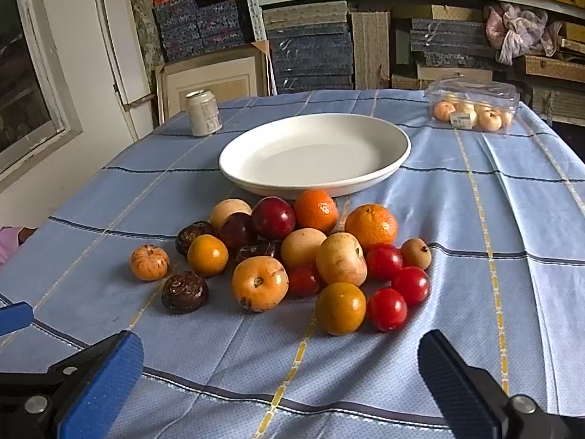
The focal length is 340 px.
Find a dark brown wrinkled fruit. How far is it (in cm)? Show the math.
Location: (186, 291)
Edges: (185, 271), (185, 312)
Apparent size = 312 - 271 = 41 px
Actual size: about 3.6 cm
Depth = focal length * actual size / apparent size = 340 * 3.6 / 41 = 29.9 cm
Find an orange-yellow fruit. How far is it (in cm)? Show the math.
Location: (207, 254)
Edges: (191, 244), (224, 267)
Apparent size = sqrt((224 - 191)^2 + (267 - 244)^2) = 40 px
Actual size: about 3.7 cm
Depth = focal length * actual size / apparent size = 340 * 3.7 / 40 = 31.4 cm
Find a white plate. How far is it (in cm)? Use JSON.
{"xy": [337, 153], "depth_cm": 46.2}
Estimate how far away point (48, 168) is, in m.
1.15
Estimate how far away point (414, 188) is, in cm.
37.4
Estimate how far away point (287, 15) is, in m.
1.28
